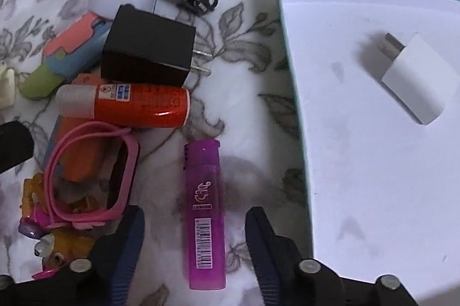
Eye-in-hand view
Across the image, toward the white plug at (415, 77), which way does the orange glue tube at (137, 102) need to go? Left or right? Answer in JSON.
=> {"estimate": "right"}
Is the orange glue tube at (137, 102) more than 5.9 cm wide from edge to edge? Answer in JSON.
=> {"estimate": false}
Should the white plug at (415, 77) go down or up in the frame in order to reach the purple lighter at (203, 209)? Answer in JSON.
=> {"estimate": "down"}
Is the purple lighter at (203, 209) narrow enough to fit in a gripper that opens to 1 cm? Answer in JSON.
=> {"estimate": false}
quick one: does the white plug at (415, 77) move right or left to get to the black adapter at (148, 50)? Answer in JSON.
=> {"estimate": "left"}
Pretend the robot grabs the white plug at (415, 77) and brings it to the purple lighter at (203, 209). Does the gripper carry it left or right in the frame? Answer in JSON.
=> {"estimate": "left"}
